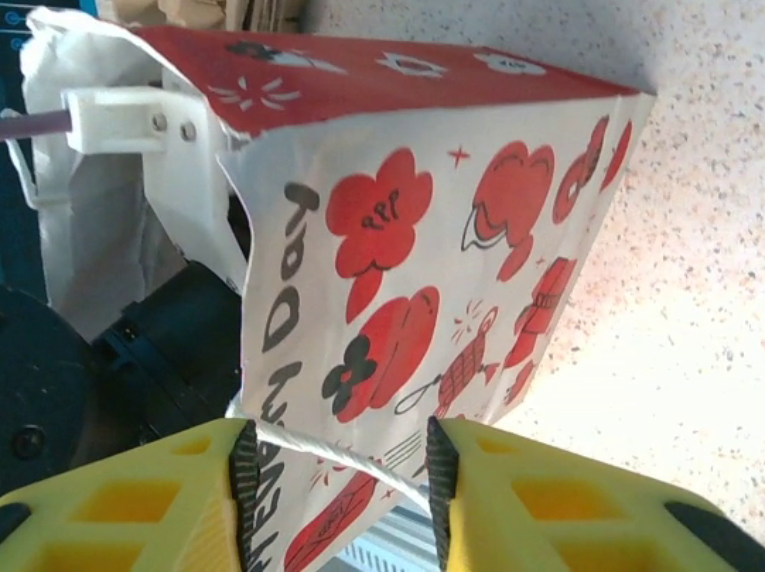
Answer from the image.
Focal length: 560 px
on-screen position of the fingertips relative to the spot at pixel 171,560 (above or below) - above
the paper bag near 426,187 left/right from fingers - right: 0.025 metres
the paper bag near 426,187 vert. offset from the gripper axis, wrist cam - up: 0.016 metres
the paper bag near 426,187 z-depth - 0.157 metres
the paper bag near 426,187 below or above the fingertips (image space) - above
